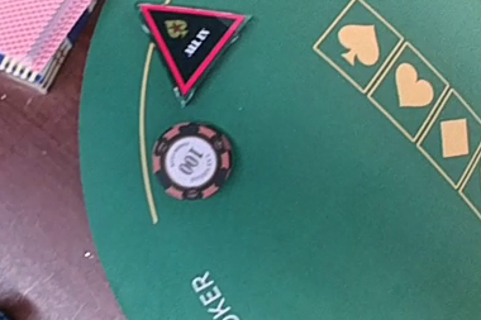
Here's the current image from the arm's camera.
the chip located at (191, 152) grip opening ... 0.041 m
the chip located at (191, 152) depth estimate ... 0.223 m
